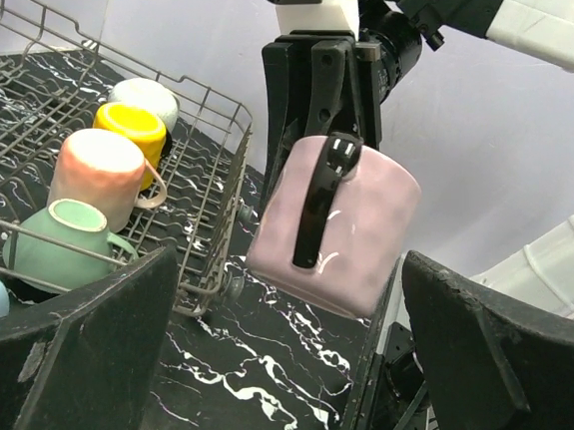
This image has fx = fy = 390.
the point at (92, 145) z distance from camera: 15.7 inches
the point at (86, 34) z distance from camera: 30.1 inches
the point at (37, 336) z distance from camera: 2.8 inches
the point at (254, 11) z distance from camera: 25.5 inches
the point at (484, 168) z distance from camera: 24.4 inches
